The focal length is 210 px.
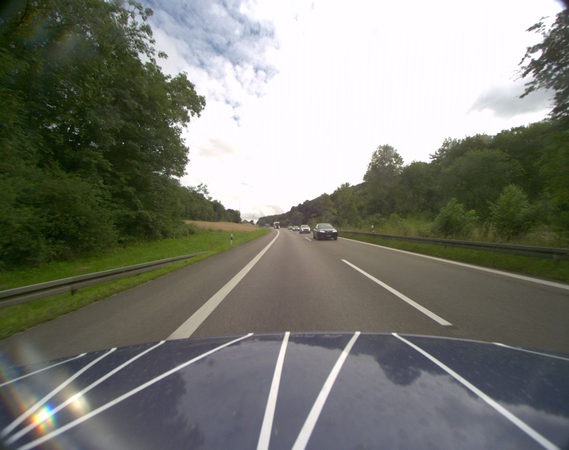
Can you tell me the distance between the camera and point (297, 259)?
10.2 meters

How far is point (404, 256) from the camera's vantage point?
10.1 m

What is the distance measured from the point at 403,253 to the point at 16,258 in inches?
630

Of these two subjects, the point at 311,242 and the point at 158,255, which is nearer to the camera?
the point at 158,255

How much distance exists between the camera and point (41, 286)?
6.43 metres

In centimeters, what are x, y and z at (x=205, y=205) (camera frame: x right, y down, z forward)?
(-975, -242, 2598)

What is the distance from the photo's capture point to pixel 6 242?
629 cm

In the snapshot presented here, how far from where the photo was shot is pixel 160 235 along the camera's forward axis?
16.4 m

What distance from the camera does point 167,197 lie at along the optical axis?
1743 cm

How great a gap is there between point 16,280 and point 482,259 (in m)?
15.5

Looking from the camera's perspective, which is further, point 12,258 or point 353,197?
point 353,197

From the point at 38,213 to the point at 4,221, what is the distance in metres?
2.47

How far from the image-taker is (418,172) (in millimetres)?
53793

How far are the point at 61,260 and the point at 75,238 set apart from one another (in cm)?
97

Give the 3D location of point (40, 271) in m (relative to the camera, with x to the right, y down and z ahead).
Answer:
(-8.66, 1.67, 7.52)

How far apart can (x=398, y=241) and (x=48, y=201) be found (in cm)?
1770

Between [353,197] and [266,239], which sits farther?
[353,197]

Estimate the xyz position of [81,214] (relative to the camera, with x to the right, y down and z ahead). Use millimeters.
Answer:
(-8592, -419, 8959)

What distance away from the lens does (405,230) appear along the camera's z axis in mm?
16224

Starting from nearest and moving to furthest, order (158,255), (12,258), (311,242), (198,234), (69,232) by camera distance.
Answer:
(12,258) < (69,232) < (158,255) < (311,242) < (198,234)

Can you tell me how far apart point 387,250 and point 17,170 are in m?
15.9

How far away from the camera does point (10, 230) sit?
5.97 metres

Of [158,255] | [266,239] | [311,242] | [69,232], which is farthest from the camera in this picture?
[266,239]
